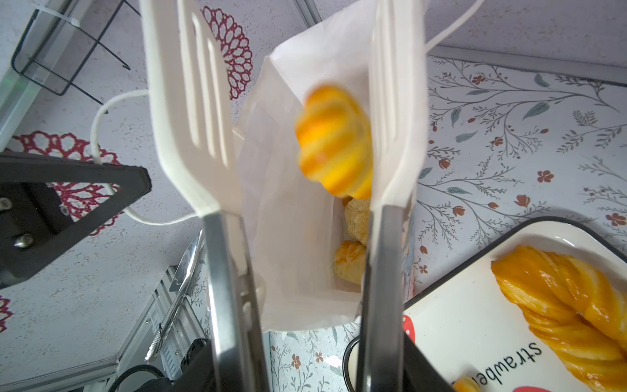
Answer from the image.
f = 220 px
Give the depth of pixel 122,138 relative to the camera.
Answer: 0.417 m.
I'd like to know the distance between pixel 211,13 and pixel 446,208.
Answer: 0.546 m.
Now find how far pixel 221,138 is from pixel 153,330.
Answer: 0.712 m.
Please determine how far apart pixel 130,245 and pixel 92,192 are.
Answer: 0.147 m.
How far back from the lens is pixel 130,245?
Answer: 0.512 m.
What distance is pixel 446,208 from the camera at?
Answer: 0.335 m.
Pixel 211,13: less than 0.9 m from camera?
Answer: Yes.
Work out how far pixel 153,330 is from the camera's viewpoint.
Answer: 0.565 m.
